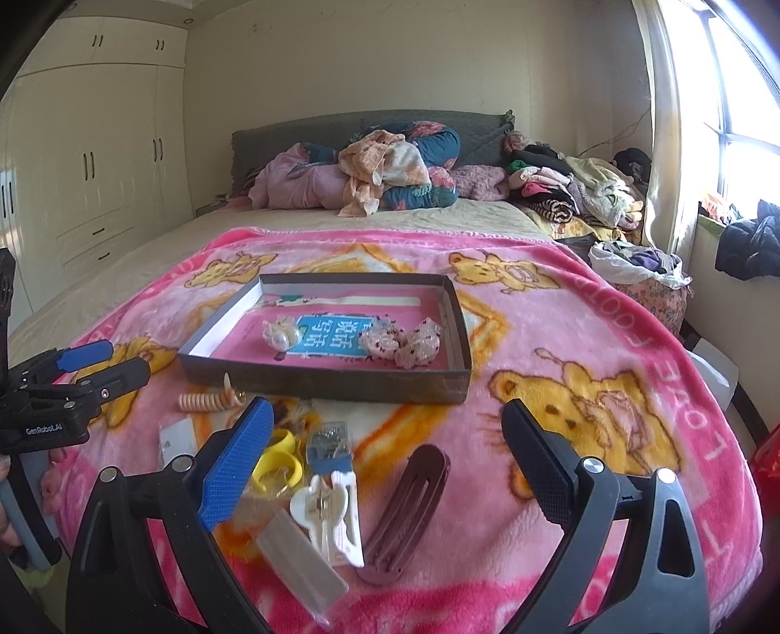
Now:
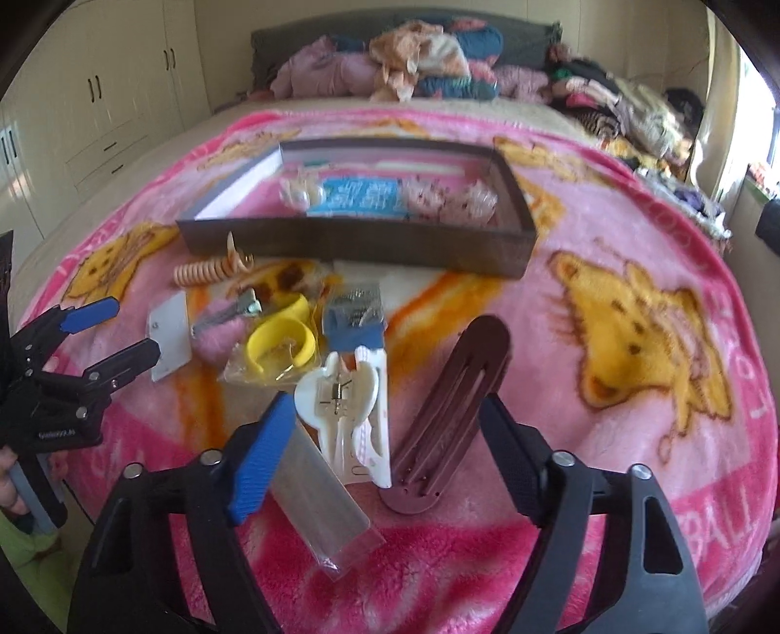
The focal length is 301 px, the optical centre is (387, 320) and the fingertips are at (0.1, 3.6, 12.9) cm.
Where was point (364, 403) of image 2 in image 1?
[339, 510]
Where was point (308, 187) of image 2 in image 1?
[287, 330]
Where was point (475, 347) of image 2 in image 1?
[418, 469]
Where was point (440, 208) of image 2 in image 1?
[395, 350]
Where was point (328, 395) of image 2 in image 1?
[314, 505]
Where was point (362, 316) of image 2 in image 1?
[335, 449]
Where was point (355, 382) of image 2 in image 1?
[332, 496]
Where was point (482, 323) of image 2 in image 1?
[423, 451]
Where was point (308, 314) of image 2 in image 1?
[294, 447]
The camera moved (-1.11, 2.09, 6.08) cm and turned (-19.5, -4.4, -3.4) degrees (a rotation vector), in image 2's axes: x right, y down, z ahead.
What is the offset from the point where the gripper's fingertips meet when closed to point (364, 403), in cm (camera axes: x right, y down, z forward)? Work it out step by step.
Match in image 1: (339, 510)
Lens distortion: too large to triangulate
Depth by eye: about 11.7 cm
Right of the camera = (x - centre x) * depth / focal length = (364 - 387) * 11.7 / 301 = -0.9 cm
Down from the camera = (y - centre y) * depth / focal length = (403 - 320) * 11.7 / 301 = 3.2 cm
Offset = (right, down, depth) - fingertips = (-0.9, 3.2, 11.7) - (0.1, 3.6, 12.9) = (-1.0, -0.4, -1.2) cm
Is that point where the fingertips would close? yes
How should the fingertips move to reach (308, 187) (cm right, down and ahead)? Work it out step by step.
Match in image 1: (287, 330)
Lens distortion: too large to triangulate
Depth by eye: about 25.8 cm
Right of the camera: about -7.4 cm
Down from the camera: about -12.6 cm
Offset = (right, down, depth) - fingertips = (-7.4, -12.6, 25.8) - (0.1, 3.6, 12.9) = (-7.5, -16.2, 12.9) cm
Is that point where the fingertips would close? no
